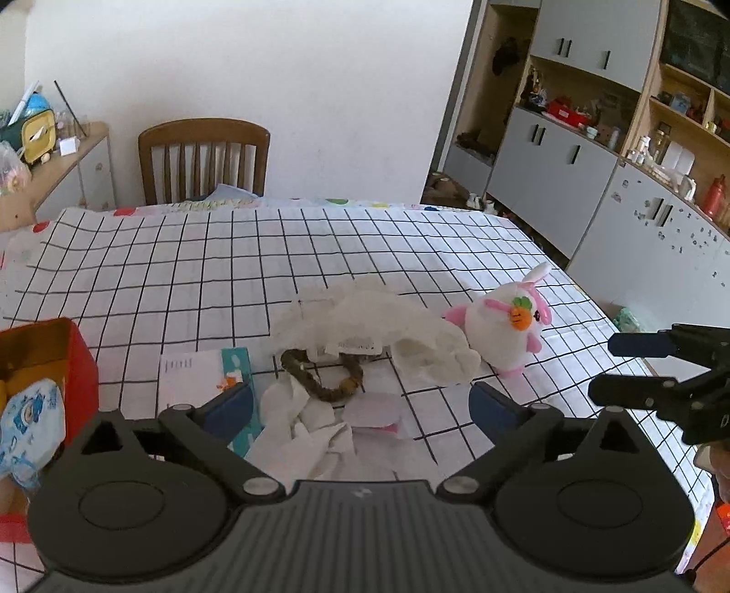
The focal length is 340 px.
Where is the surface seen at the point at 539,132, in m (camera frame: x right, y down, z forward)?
(1.264, -1.221, 1.978)

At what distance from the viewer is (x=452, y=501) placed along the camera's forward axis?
0.055 m

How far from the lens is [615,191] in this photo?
1.552 m

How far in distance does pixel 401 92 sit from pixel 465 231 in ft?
2.738

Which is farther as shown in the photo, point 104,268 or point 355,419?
point 104,268

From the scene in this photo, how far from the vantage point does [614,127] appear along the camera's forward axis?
60.02 inches

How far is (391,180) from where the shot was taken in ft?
4.520

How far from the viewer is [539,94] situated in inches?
79.05

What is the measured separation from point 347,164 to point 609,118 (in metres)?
1.970

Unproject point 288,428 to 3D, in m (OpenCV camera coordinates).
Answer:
(-0.056, 0.094, 0.242)

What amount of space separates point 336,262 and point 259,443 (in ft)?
0.931

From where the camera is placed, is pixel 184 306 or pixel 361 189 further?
pixel 361 189

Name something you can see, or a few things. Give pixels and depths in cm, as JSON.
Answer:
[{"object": "checked tablecloth", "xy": [182, 260], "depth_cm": 40.1}, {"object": "wooden chair", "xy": [203, 160], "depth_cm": 99.1}, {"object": "red box", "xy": [77, 365], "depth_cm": 20.7}, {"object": "crumpled white cloth", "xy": [378, 326], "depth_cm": 30.5}]

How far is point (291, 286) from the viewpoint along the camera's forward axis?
0.406 m

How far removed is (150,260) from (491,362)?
1.439 feet

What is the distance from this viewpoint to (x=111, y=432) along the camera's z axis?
0.070m

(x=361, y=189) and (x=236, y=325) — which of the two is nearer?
(x=236, y=325)

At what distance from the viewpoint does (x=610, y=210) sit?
1.615m
